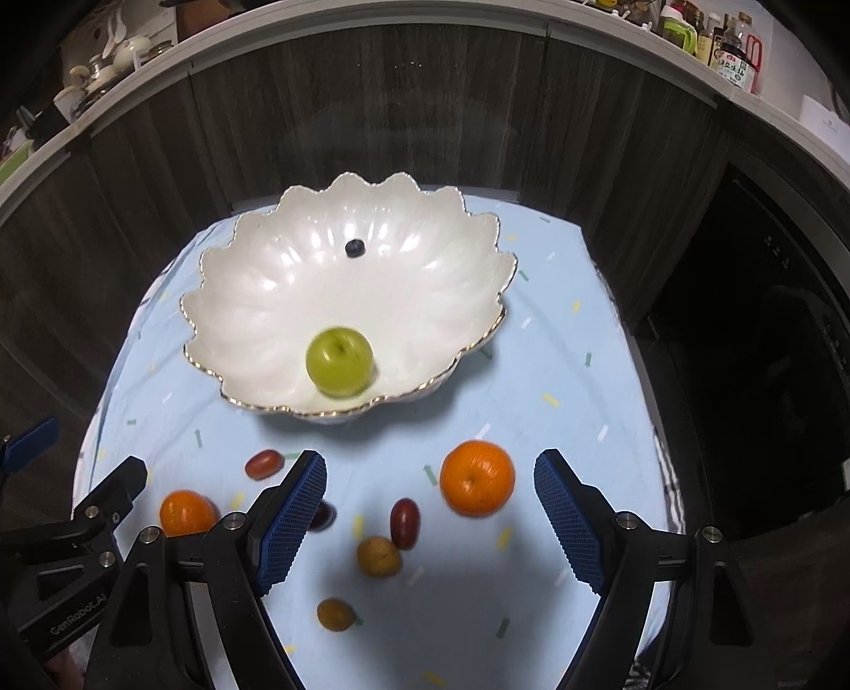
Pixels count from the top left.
**Question:** The mandarin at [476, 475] is the goal: which vertical direction on screen gets the dark blueberry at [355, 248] there?
A: up
B: down
**Answer:** B: down

**Question:** if the fingers only open to 9 cm, is the mandarin too wide for them?
A: No
B: Yes
**Answer:** A: No

**Question:** Okay, so there's the dark blueberry. Is the mandarin closer to the camera than that, or farther?
A: farther
B: closer
**Answer:** B: closer

**Question:** quick one: in the image, would the white scalloped bowl at [429, 281] go down or up to get to the mandarin?
A: up
B: down
**Answer:** B: down

**Question:** depth relative to the camera, the mandarin vs the white scalloped bowl at [429, 281]: farther or closer?
A: closer
B: farther
**Answer:** A: closer

